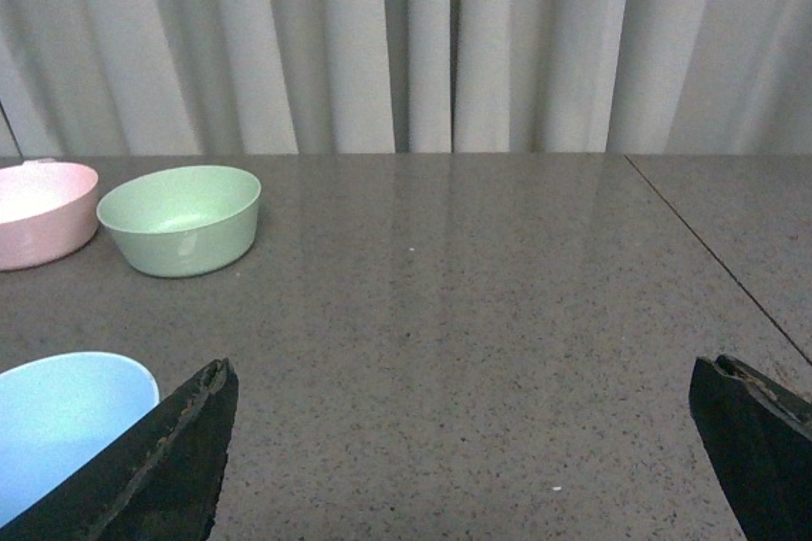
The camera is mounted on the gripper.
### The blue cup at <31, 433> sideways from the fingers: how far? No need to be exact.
Left by 15 cm.

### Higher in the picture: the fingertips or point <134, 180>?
Point <134, 180>.

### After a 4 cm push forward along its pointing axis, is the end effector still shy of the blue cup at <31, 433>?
Yes.

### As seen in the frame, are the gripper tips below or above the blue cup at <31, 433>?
Above.

